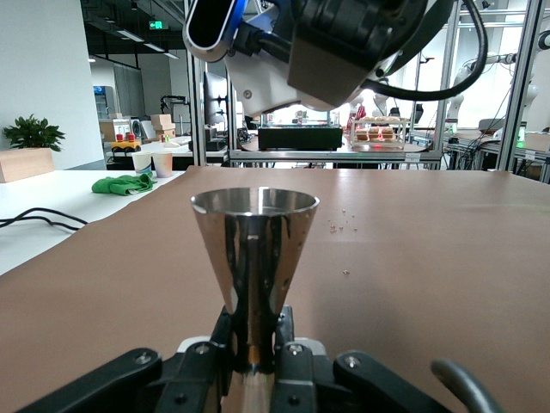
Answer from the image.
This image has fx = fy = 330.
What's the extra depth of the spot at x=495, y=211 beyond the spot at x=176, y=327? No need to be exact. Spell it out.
thirty-nine centimetres

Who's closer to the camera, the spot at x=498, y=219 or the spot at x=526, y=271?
the spot at x=526, y=271

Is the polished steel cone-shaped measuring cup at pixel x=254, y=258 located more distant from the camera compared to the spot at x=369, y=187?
nope

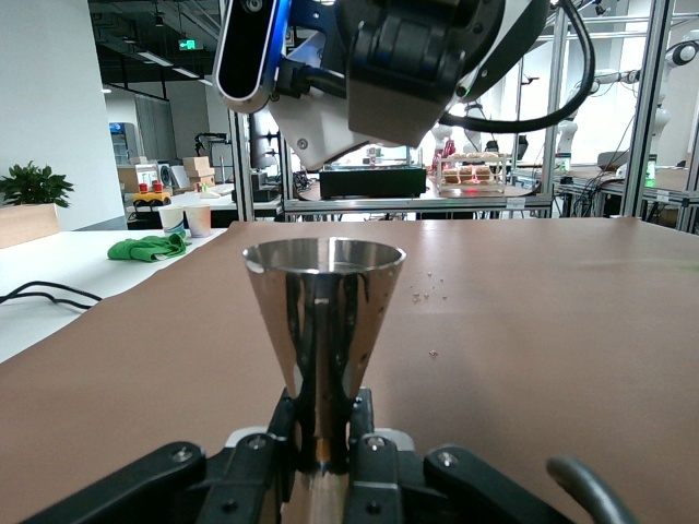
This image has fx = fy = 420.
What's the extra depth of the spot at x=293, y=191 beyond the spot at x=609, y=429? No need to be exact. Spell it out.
one hundred sixty-seven centimetres

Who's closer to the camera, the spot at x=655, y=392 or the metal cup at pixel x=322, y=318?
the metal cup at pixel x=322, y=318

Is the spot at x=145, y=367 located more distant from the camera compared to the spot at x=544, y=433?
yep

